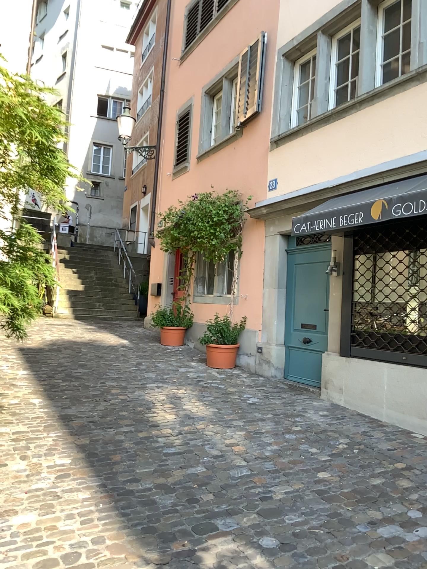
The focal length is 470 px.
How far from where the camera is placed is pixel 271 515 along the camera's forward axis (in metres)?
2.74

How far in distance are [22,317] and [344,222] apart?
10.1 ft

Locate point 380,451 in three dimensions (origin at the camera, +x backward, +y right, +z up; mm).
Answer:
(-3854, 1353, -1374)

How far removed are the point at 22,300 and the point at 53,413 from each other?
2141 mm

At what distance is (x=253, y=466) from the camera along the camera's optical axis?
11.2 ft

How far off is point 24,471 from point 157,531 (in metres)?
1.16

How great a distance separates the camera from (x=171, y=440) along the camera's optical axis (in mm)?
3854

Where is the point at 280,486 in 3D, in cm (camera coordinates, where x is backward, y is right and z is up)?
(-312, 43, -135)

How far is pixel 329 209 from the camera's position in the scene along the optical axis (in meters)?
4.87

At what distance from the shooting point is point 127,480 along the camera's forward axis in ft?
10.2

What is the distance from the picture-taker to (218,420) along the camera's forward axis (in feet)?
14.5

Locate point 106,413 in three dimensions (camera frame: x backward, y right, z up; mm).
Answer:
(-4414, -1006, -1221)

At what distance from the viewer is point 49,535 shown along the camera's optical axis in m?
2.42

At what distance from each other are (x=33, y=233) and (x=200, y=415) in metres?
2.81

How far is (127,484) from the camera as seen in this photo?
3.03 metres

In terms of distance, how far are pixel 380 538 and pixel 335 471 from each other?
33.8 inches

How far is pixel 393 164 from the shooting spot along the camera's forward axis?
15.6 feet
